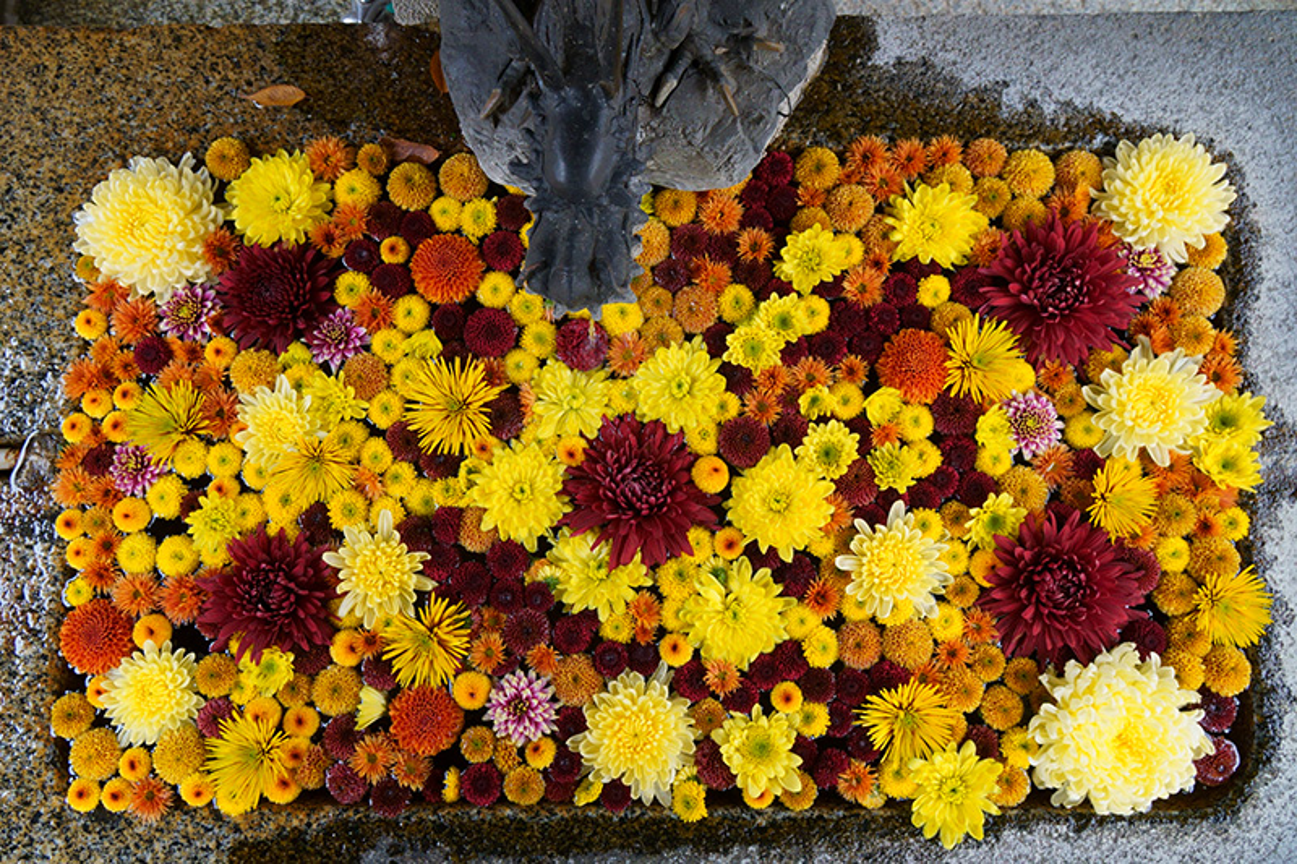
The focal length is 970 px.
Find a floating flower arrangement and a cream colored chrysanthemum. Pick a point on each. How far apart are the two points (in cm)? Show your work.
Floating flower arrangement: pixel (663, 485), depth ≈ 73.5 cm
Cream colored chrysanthemum: pixel (1117, 733), depth ≈ 74.5 cm
Gap in the image plane ≈ 39.9 cm
Depth gap = 74.5 − 73.5 = 1.0 cm
Distance = √(gap in the image plane² + depth gap²) = √(39.9² + 1.0²) = 39.9 cm
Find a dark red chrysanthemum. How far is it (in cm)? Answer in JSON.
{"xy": [1061, 289], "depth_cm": 75.0}
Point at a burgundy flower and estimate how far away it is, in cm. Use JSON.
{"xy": [1059, 590], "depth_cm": 74.5}
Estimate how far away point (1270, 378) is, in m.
0.799
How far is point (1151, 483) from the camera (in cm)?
77.2
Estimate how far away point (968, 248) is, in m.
0.779
